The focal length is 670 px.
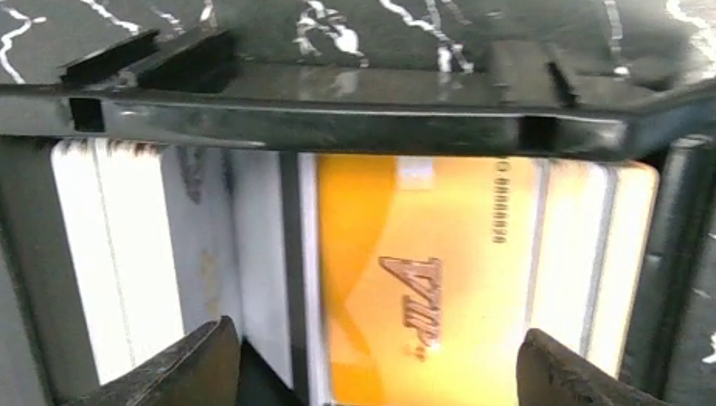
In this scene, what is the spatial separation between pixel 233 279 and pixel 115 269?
0.034 meters

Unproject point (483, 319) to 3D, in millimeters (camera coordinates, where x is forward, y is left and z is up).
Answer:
(181, -34, -32)

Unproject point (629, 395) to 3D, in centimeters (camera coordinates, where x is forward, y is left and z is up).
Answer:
(9.7, -4.1, -2.9)

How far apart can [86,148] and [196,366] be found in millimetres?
72

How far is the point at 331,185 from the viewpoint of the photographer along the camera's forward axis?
0.171 metres

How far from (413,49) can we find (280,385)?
11.2 cm

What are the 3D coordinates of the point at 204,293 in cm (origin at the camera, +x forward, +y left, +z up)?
(18.8, 4.3, -2.5)

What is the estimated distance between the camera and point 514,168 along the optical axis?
0.534 feet

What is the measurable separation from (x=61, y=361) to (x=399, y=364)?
0.303ft

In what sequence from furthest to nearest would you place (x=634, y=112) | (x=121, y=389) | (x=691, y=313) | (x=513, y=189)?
(x=691, y=313), (x=513, y=189), (x=634, y=112), (x=121, y=389)

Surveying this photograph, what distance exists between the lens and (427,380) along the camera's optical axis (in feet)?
0.629

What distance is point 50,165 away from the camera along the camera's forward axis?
0.539ft

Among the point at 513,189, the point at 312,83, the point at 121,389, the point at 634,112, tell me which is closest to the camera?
the point at 121,389

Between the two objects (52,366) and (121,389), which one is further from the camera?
(52,366)

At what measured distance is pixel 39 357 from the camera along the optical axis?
173 millimetres

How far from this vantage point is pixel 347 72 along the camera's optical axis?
0.202 metres

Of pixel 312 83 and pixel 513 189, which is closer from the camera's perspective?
pixel 513 189

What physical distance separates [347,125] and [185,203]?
0.206 ft

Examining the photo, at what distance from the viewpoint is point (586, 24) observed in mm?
190

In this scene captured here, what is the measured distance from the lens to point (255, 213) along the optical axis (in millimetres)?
186

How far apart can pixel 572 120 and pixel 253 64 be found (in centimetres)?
11.1

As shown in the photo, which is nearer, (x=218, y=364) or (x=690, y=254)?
(x=218, y=364)

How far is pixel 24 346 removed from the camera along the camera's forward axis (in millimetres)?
170
